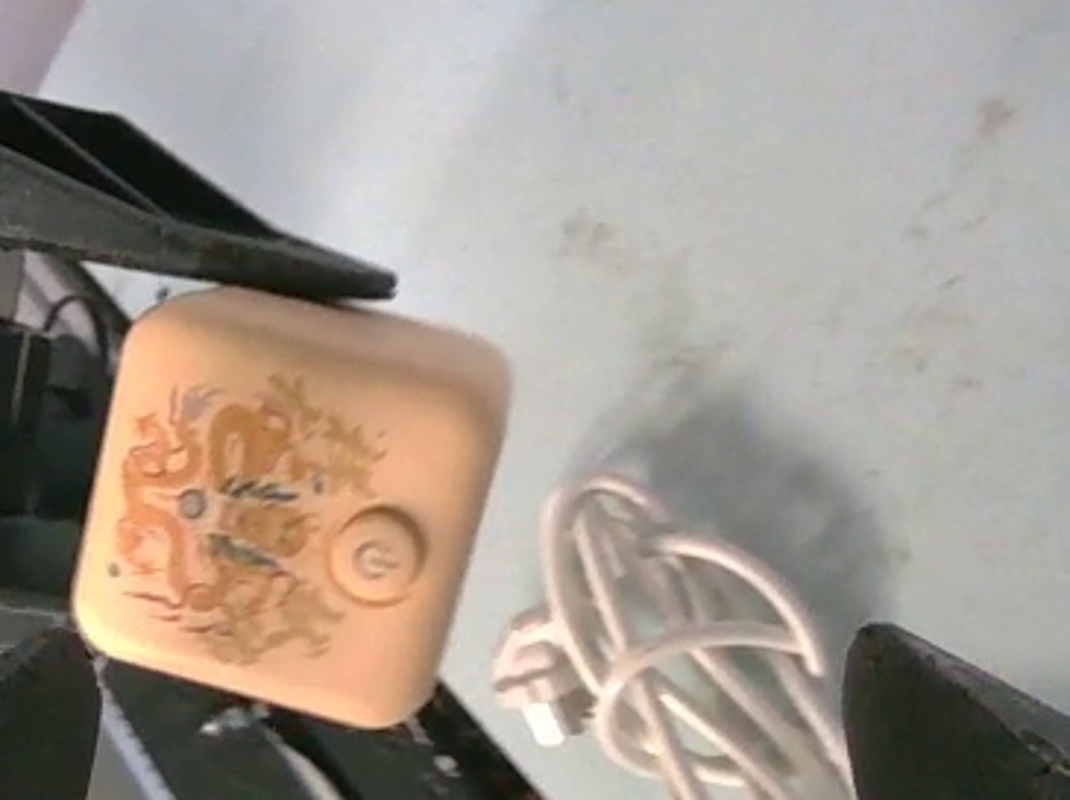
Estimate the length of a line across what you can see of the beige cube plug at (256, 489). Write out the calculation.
True size: about 5.6 cm
Opposite edges: (102, 449), (471, 546)
Size in the image = sqrt((471 - 102)^2 + (546 - 449)^2) = 382 px
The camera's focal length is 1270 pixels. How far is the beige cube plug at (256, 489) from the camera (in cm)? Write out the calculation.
Depth = focal length * true size / size in the image = 1270 * 5.6 / 382 = 18.6 cm
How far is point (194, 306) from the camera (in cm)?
18.2
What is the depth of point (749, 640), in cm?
37.6
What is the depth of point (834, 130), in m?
0.417
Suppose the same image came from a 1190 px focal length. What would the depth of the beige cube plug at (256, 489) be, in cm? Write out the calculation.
Depth = focal length * true size / size in the image = 1190 * 5.6 / 382 = 17.4 cm
